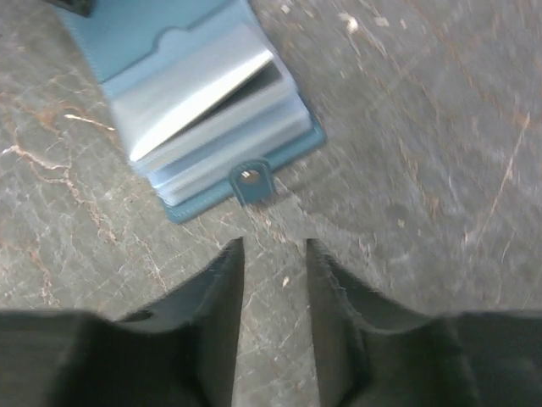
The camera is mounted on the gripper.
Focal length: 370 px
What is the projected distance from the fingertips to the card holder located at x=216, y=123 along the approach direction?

7.5 cm

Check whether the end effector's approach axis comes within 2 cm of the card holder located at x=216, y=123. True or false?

False

